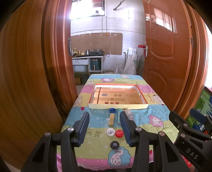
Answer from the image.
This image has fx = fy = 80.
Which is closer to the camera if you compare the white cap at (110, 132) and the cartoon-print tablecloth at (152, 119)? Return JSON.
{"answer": "white cap"}
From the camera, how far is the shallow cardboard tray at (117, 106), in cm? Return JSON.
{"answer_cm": 37.8}
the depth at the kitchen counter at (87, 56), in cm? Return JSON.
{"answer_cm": 168.5}
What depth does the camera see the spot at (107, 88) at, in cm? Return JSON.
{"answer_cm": 56.5}
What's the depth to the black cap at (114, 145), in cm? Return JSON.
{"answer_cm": 22.4}
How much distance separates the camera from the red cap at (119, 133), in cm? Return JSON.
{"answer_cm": 26.2}
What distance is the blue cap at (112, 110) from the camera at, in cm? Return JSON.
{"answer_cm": 38.0}
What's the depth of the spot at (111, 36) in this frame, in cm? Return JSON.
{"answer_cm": 186.0}
